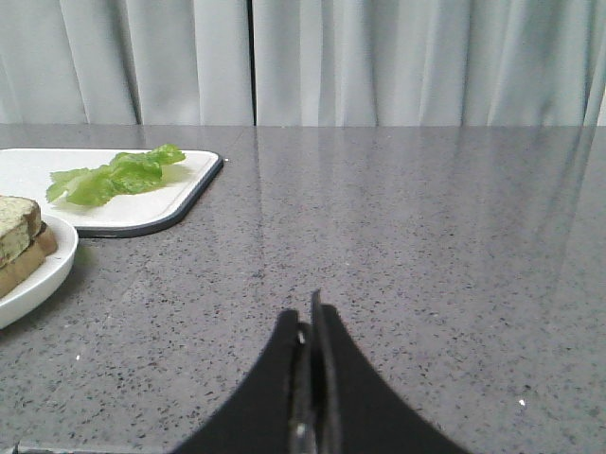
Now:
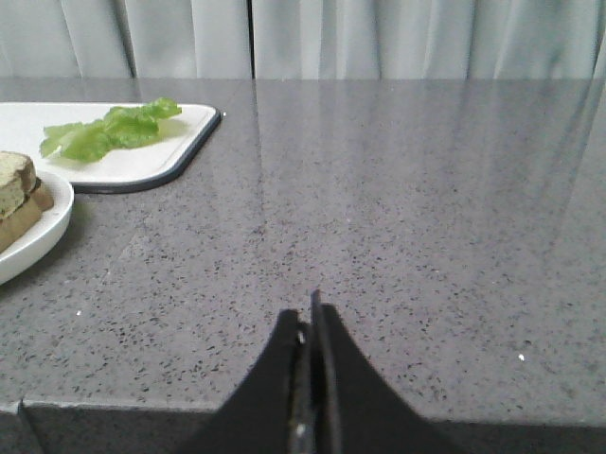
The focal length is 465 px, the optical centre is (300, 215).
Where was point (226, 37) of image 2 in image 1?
[229, 87]
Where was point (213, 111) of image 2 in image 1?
[216, 157]
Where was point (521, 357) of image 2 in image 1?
[521, 402]
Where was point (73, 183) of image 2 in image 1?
[77, 228]
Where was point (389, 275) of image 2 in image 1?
[388, 319]
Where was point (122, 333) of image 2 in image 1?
[120, 378]
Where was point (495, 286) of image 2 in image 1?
[493, 330]
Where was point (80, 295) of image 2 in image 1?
[79, 339]
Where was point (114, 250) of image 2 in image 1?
[114, 294]
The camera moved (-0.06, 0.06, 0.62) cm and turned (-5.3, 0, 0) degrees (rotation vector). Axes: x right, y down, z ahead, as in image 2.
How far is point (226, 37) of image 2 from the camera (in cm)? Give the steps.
Match in image 1: (229, 87)
Lens distortion: small
Without the rotation = (229, 87) rotated by (5.3, 0, 0) degrees = (227, 39)
Parallax in y = 39 - 37 = 2 px, too small to triangulate
Estimated depth ~ 72.2 cm
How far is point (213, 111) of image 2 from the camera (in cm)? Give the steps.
Match in image 1: (216, 157)
Lens distortion: small
Without the rotation = (216, 157) rotated by (5.3, 0, 0) degrees = (215, 113)
Parallax in x = 215 - 213 = 2 px, too small to triangulate
Estimated depth ~ 55.9 cm
